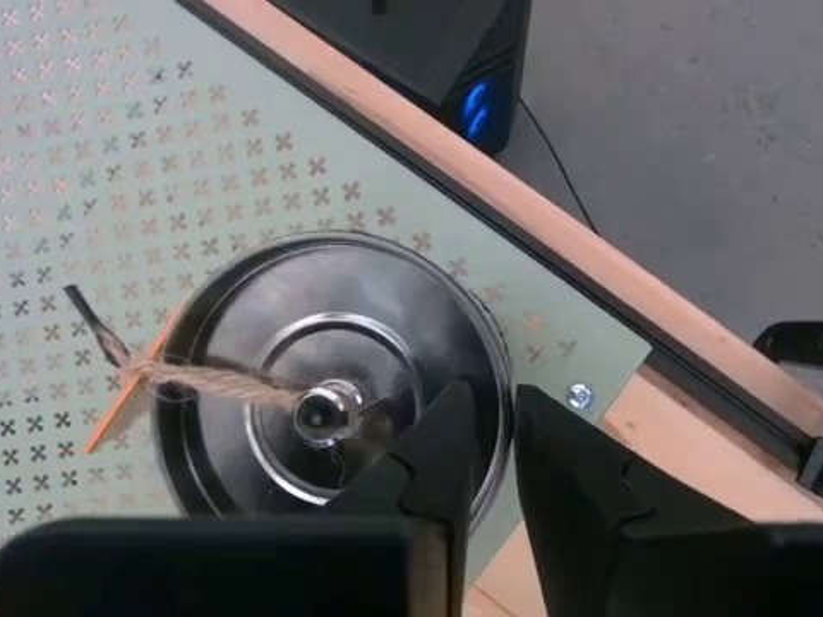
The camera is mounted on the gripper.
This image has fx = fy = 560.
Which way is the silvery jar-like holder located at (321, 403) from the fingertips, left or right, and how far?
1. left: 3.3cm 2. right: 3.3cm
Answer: 1
